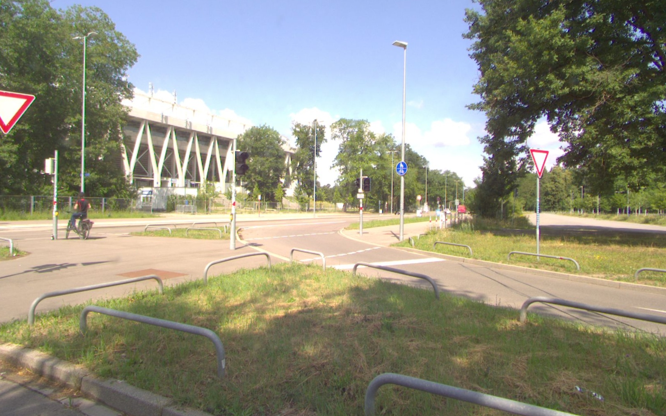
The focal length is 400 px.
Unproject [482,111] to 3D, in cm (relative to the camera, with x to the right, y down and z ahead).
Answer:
(690, -428, 1883)

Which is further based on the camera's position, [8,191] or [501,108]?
[8,191]

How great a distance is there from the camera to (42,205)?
1546 inches

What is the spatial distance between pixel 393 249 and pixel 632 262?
6.87 m

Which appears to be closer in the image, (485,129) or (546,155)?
(546,155)

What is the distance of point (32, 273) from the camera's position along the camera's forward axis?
8011 millimetres

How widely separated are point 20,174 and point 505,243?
4355 cm

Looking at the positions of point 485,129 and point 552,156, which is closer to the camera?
point 552,156

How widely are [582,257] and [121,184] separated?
156ft

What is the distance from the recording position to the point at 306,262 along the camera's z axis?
1041cm

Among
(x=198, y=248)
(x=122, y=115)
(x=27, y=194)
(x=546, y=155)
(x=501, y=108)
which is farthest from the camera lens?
(x=122, y=115)

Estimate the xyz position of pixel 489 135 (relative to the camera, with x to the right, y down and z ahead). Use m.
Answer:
(7.10, -3.21, 18.66)

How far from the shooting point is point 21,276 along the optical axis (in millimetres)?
7758

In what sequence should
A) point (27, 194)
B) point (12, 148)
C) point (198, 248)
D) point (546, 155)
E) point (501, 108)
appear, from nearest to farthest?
1. point (546, 155)
2. point (198, 248)
3. point (501, 108)
4. point (12, 148)
5. point (27, 194)

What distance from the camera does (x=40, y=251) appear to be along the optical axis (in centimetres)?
1136

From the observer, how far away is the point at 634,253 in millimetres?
13231

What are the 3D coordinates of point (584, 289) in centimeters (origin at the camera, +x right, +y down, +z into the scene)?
(497, 155, 822)

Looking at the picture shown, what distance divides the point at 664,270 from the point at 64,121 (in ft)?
183

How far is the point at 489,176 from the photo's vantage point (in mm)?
32525

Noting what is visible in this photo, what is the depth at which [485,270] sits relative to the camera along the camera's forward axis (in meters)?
10.4

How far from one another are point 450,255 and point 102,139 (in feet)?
143

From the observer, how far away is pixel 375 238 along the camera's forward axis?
65.9 feet

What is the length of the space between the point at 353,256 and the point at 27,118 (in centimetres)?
870
